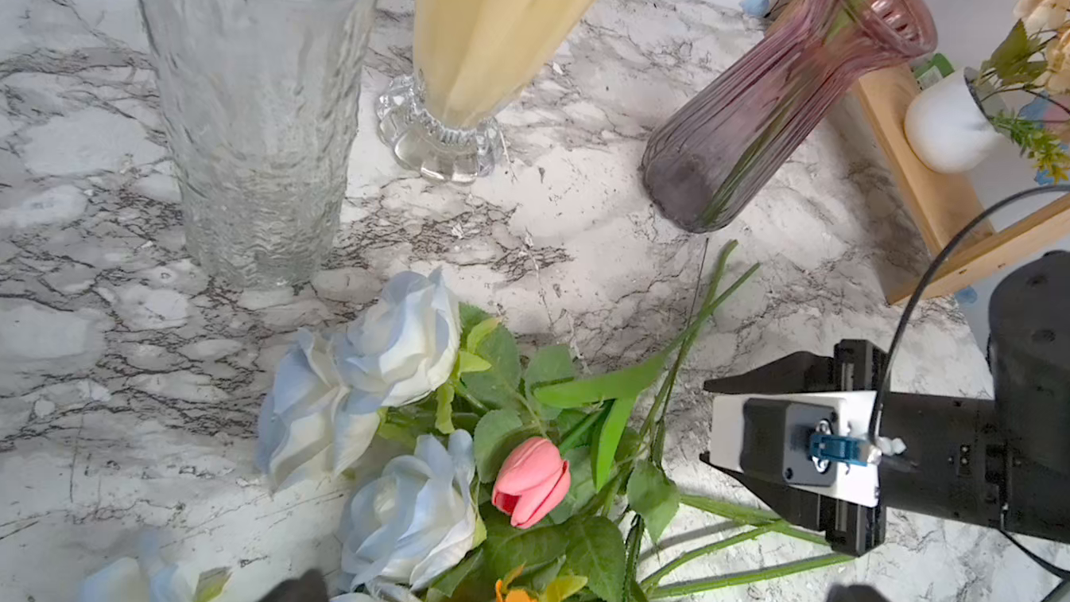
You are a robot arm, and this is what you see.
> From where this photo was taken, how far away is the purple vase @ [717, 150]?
About 0.403 meters.
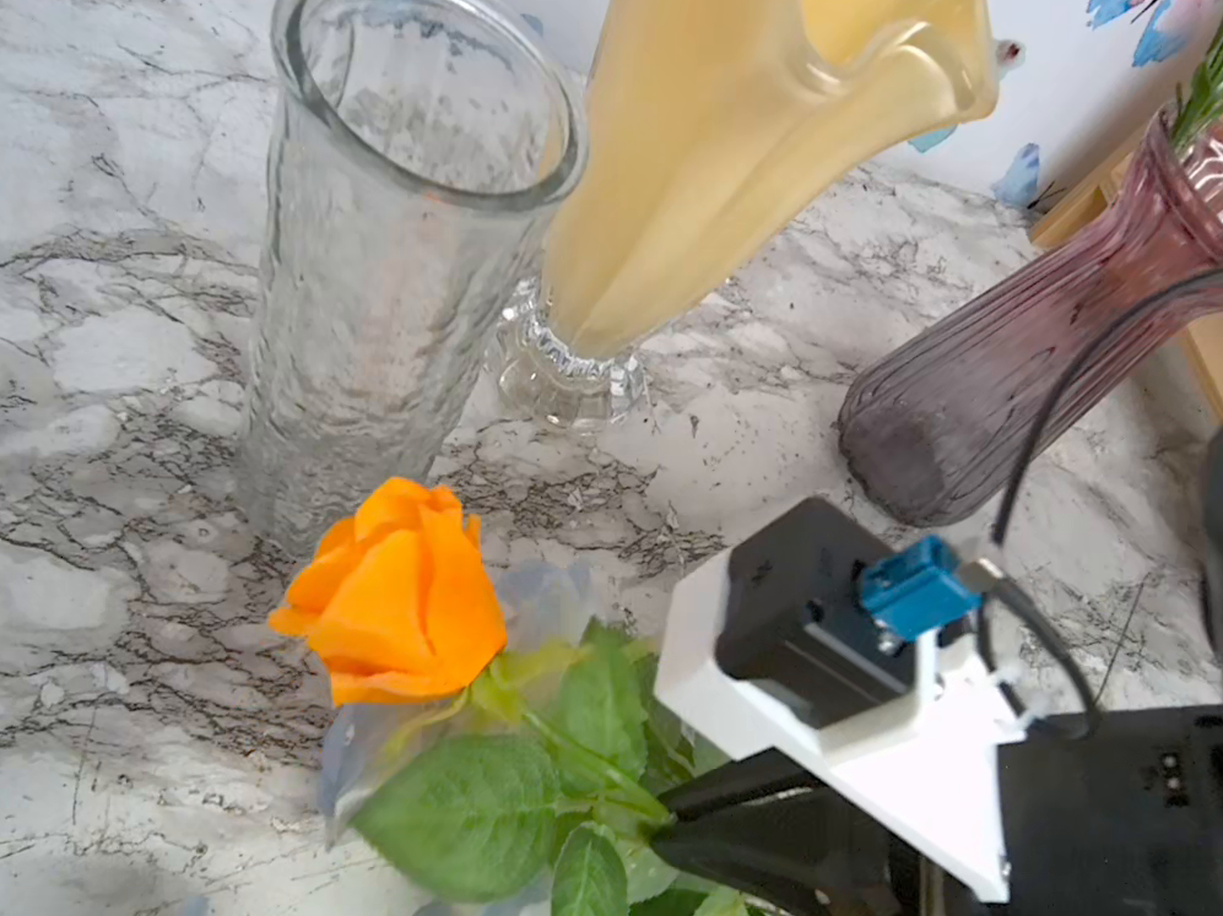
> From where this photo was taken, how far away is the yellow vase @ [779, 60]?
About 0.227 meters.
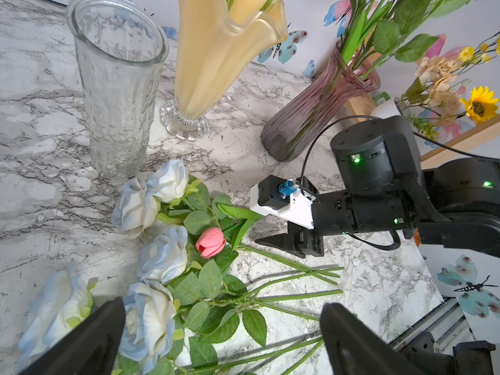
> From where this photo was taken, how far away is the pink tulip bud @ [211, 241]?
About 0.286 meters.
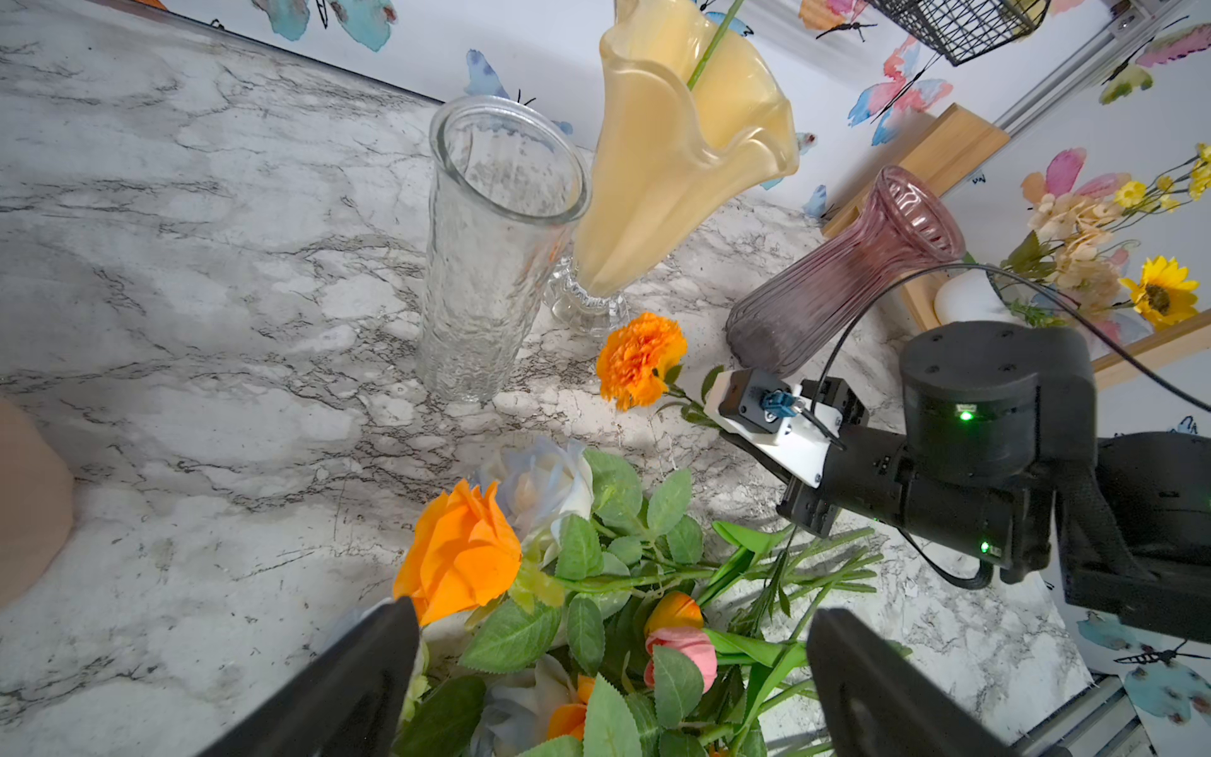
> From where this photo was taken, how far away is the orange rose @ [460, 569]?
About 0.203 meters.
